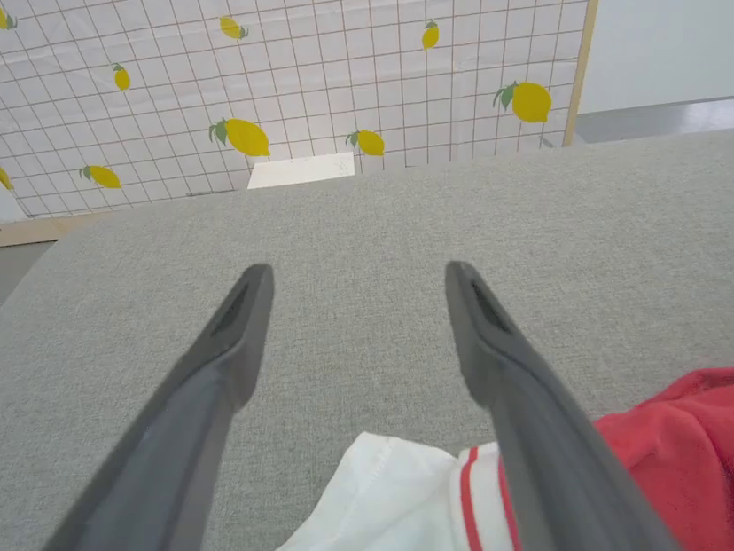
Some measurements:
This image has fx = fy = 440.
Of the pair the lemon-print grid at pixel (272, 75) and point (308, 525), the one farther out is the lemon-print grid at pixel (272, 75).
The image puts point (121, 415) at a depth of 24.0 centimetres.
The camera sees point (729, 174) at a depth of 35.3 centimetres.
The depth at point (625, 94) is 107.1 centimetres.
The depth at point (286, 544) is 17.7 centimetres.
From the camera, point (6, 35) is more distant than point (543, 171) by 31.2 centimetres.
